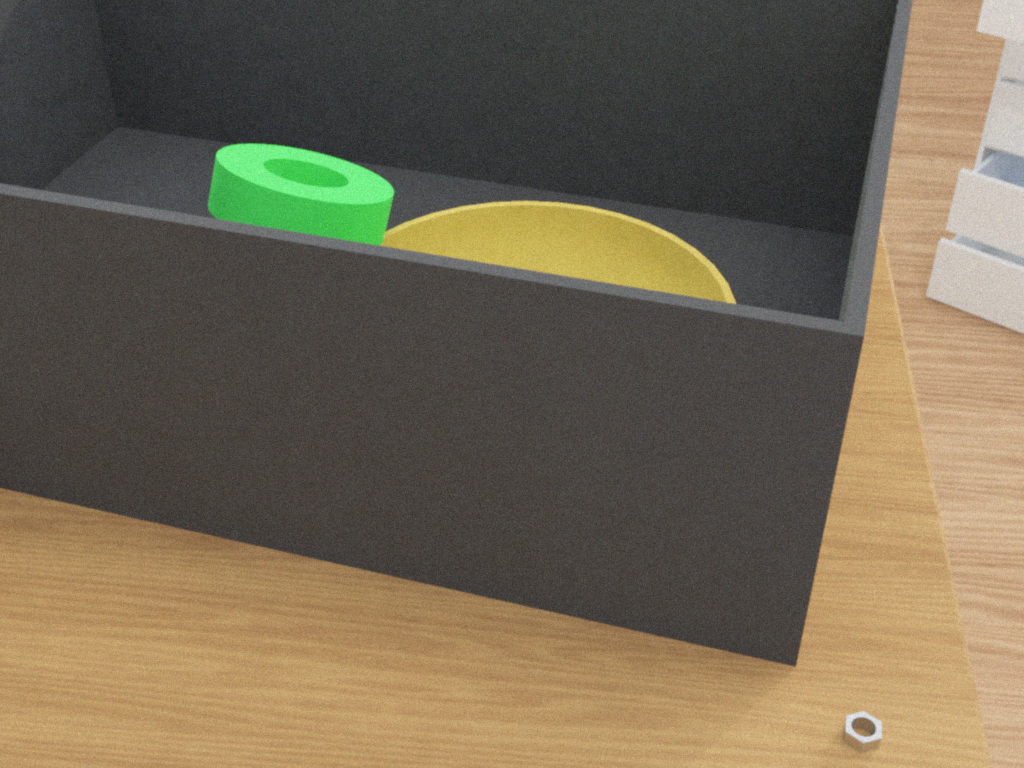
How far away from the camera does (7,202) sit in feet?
1.210

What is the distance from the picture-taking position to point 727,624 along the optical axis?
0.384 m

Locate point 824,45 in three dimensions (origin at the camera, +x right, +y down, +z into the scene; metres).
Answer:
(0.129, -0.139, 0.534)

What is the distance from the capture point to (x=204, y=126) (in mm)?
648

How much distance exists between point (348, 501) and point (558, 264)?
0.162 m

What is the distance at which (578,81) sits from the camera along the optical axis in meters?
0.575

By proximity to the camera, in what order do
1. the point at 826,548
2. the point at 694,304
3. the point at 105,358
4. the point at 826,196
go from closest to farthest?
the point at 694,304 → the point at 105,358 → the point at 826,548 → the point at 826,196

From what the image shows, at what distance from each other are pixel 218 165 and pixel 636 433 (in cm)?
20.0

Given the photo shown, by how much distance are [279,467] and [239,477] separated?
0.054ft

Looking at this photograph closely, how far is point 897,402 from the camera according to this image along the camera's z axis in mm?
488

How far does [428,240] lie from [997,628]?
1302mm

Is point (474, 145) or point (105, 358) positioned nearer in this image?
point (105, 358)

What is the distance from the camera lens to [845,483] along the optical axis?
1.482 ft

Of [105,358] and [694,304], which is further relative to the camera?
[105,358]

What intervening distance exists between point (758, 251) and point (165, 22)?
30.1 centimetres

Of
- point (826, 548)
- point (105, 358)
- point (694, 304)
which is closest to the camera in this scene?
point (694, 304)

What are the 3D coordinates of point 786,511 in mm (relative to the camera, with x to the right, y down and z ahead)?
(75, 35, 352)

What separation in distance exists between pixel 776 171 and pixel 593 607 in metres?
0.257

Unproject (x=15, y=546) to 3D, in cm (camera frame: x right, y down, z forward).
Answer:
(-16.3, 5.3, 42.5)

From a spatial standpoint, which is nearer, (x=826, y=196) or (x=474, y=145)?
(x=826, y=196)

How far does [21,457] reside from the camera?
0.434m

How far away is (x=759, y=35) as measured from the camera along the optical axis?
1.770ft

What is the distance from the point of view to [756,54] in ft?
1.787
